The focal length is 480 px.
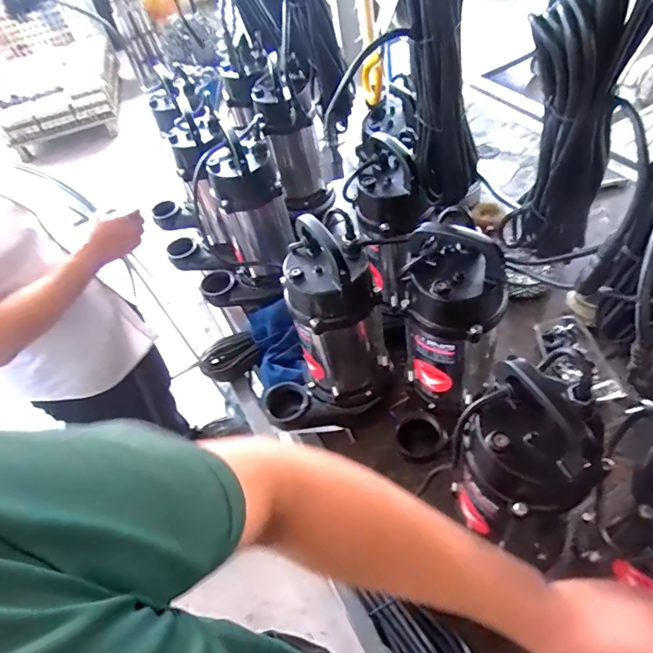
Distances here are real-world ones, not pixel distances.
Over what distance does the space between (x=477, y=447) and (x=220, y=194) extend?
591mm

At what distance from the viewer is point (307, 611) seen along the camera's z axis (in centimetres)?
135.6

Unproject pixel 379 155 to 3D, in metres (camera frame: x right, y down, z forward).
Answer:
(0.081, -0.260, 0.727)

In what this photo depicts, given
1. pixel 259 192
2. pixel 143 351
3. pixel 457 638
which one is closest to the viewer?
pixel 457 638

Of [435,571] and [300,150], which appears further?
[300,150]

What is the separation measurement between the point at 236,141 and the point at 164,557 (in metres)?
0.66

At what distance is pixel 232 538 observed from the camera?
32.0 centimetres

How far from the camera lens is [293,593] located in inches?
53.18

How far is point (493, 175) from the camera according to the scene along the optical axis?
46.67 inches

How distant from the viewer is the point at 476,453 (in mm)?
486

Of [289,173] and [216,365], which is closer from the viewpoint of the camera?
[216,365]

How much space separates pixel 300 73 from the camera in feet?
3.03

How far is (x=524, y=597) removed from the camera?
0.39m

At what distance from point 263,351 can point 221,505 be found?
1.966ft

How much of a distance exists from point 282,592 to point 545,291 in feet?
3.51

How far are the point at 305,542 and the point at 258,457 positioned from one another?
0.08 meters

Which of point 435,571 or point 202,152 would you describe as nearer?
point 435,571

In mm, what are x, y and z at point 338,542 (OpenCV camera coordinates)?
(10, 182, 402)

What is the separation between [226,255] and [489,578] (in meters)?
0.85

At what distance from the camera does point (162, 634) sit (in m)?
0.23

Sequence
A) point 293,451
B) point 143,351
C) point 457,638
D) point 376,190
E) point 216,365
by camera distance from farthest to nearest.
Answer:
point 143,351
point 216,365
point 376,190
point 457,638
point 293,451

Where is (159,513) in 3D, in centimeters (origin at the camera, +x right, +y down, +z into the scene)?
(-9.6, 10.8, 27.6)

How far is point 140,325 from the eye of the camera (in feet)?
3.54
